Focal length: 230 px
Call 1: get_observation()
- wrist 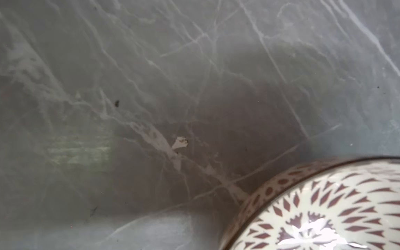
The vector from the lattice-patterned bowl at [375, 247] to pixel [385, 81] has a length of nine centimetres.
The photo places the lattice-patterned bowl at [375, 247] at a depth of eleven centimetres.
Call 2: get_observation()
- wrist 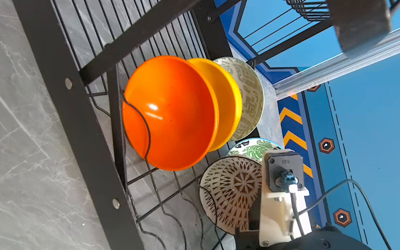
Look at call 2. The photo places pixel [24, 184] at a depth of twenty centimetres.
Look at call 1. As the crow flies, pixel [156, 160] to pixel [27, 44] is seven centimetres.
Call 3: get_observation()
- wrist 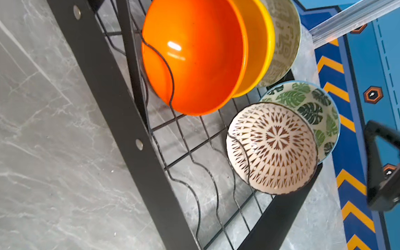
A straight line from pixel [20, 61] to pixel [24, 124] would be five centimetres long.
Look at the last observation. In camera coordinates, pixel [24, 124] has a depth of nineteen centimetres.
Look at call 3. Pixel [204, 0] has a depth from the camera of twenty-two centimetres.
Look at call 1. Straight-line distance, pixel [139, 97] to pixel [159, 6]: four centimetres.
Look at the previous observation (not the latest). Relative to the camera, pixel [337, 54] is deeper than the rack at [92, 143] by fifty centimetres.
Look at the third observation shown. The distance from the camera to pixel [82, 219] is nineteen centimetres.
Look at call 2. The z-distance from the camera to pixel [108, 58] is seventeen centimetres.
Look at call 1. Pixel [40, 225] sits eleven centimetres from the camera.
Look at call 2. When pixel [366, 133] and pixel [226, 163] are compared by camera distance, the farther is pixel [366, 133].
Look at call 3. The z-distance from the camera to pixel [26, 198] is seventeen centimetres.
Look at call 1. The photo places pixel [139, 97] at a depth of eleven centimetres.
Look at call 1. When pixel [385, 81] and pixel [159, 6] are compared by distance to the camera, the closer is pixel [159, 6].
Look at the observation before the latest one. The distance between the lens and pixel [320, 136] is seventy centimetres.
